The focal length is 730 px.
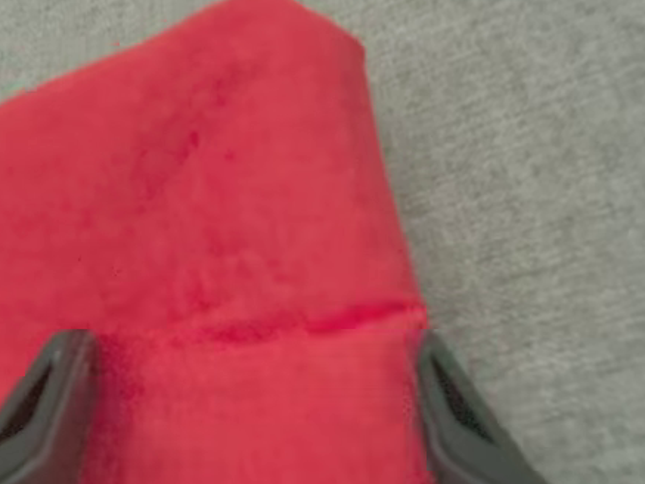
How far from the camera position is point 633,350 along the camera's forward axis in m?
0.094

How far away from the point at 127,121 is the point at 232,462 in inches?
1.97

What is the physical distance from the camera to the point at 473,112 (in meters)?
0.119

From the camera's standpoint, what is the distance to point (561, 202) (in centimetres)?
10.6

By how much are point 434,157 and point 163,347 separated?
51mm

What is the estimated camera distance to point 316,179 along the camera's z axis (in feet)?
0.316

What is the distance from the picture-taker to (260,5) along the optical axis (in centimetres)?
10.6

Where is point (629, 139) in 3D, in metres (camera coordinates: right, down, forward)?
(0.042, -0.014, 0.108)

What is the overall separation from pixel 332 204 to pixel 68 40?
10.4cm

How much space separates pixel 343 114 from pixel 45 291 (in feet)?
0.161

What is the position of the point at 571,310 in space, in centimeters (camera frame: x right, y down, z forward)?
(3.2, 0.9, 9.8)

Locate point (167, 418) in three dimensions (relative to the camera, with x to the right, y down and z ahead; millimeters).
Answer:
(-20, 23, 90)

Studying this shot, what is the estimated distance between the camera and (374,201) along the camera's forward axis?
97 mm

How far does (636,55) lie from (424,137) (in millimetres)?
32

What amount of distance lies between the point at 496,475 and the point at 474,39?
7.6 cm

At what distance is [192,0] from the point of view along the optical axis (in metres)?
0.159

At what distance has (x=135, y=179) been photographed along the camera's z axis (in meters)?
0.101

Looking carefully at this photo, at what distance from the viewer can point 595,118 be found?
112mm
